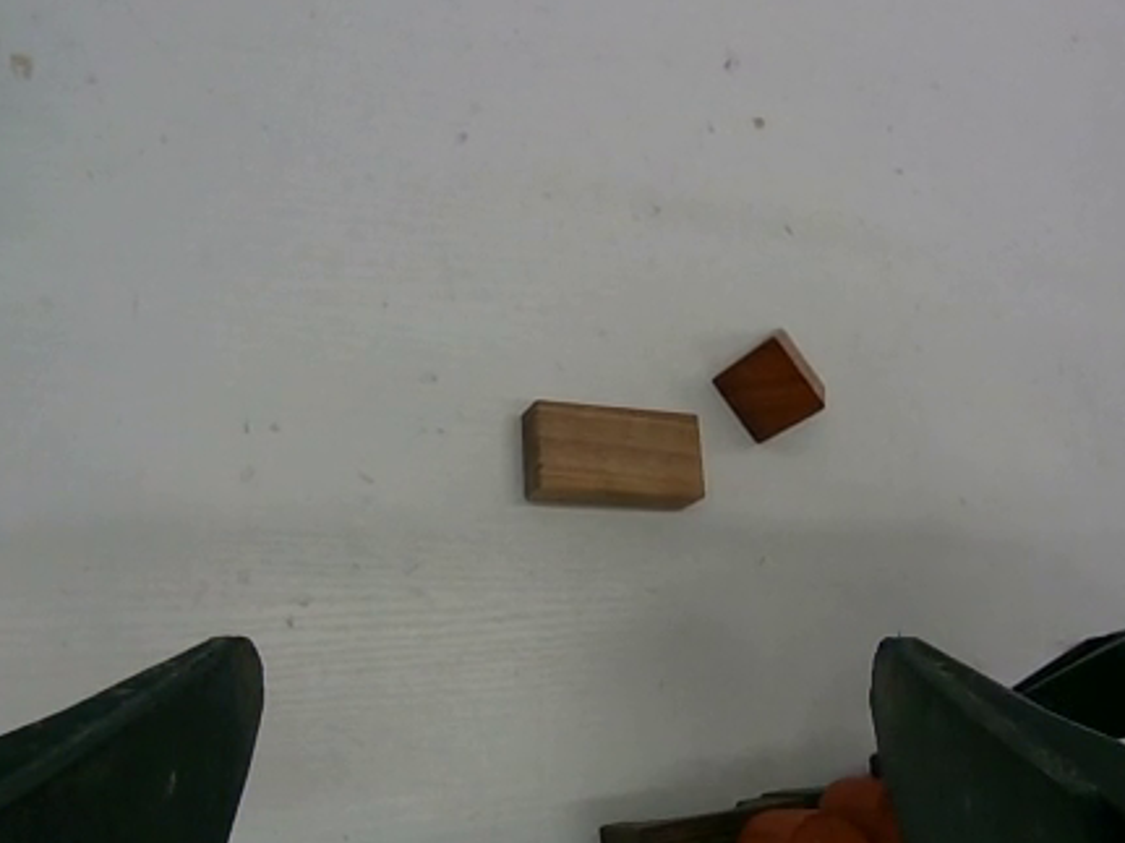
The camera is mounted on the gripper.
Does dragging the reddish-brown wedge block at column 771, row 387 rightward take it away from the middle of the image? yes
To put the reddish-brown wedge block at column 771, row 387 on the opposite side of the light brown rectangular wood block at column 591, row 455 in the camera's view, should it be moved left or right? left
